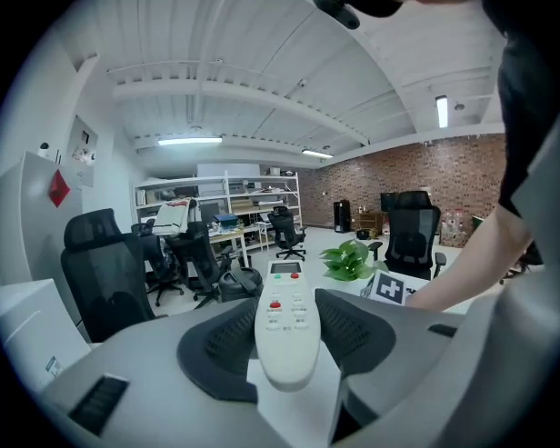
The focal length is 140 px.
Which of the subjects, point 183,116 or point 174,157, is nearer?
point 183,116

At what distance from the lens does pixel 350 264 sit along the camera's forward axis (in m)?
0.426

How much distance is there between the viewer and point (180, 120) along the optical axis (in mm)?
1852

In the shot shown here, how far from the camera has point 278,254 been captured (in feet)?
9.388

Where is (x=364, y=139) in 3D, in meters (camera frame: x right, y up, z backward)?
(2.420, 2.474, -3.233)

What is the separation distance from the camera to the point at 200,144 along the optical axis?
2.860 m

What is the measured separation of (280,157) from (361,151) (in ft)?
8.409

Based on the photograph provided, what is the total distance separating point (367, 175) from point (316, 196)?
7.301 ft

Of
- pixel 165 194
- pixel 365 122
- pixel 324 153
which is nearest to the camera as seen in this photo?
pixel 365 122

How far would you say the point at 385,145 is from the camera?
2.989 m

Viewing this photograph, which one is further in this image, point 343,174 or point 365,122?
point 343,174

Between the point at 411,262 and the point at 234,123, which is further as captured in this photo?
the point at 234,123

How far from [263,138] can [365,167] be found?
3.161 metres

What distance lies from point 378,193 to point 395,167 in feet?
2.894

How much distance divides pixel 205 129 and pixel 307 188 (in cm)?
448.6

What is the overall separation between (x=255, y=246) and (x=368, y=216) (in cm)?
337.5

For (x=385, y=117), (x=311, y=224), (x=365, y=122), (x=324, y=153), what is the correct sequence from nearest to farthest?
(x=385, y=117) < (x=365, y=122) < (x=324, y=153) < (x=311, y=224)

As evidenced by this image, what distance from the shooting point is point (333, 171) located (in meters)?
4.682

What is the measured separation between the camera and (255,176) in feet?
10.512

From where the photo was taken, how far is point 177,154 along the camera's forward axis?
8.700 ft

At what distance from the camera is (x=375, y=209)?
3.604m

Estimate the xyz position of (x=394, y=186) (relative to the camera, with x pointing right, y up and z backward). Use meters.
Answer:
(3.140, 1.041, -3.055)

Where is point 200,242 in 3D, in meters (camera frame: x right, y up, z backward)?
(-0.740, -0.168, -1.180)
